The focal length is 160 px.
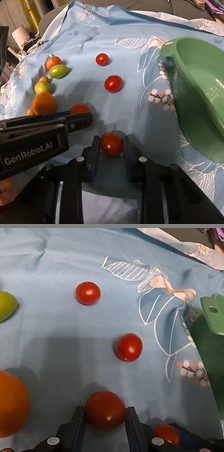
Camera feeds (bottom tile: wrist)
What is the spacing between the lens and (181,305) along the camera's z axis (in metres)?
0.20

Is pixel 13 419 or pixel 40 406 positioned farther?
pixel 40 406

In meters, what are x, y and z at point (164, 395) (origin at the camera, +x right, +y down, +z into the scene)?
(0.055, 0.056, 0.152)

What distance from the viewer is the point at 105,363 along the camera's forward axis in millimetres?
150

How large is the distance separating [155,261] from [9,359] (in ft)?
1.15

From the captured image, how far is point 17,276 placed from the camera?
0.534 ft

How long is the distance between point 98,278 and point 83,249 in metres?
0.09

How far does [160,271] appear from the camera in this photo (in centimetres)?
24.3

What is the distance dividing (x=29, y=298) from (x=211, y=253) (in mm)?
608

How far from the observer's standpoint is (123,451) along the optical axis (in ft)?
0.35

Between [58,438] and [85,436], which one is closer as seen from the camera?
[58,438]

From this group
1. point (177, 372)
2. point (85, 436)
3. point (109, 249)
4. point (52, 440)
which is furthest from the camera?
point (109, 249)

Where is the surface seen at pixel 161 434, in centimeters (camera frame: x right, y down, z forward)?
(4.1, 7.4, 10.9)

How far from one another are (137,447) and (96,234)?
414mm

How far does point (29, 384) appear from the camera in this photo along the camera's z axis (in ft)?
0.37

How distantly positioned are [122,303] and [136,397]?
0.399 feet

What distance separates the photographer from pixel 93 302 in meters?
0.18

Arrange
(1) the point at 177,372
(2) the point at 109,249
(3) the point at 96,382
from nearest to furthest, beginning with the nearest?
(3) the point at 96,382, (1) the point at 177,372, (2) the point at 109,249

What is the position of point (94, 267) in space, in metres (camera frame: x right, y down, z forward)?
(-0.022, -0.099, 0.201)

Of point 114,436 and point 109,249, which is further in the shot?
point 109,249

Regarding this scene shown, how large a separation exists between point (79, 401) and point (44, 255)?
176 mm

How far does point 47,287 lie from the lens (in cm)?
17.4

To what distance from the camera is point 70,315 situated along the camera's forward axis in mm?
165
